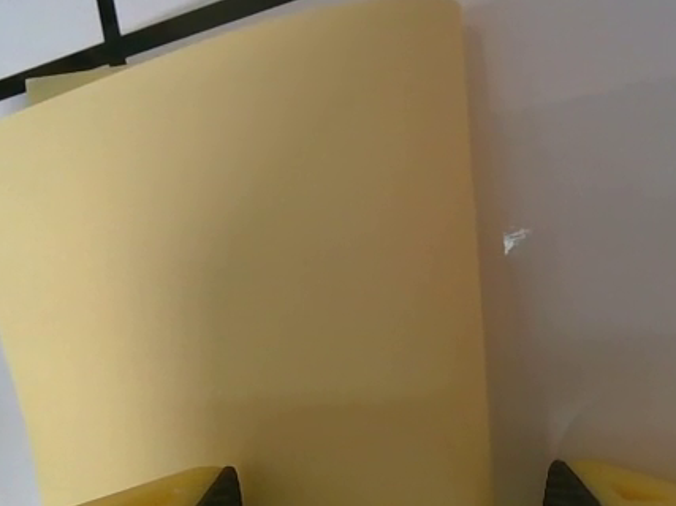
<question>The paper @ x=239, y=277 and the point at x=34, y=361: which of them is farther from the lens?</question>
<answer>point at x=34, y=361</answer>
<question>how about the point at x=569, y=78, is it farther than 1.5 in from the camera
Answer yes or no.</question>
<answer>Yes.</answer>
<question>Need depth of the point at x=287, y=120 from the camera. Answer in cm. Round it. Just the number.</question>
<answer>10</answer>
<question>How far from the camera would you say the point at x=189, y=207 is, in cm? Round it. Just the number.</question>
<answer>11</answer>
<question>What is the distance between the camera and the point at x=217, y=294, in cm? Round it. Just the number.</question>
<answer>11</answer>
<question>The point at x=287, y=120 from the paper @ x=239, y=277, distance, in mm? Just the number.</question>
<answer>27</answer>
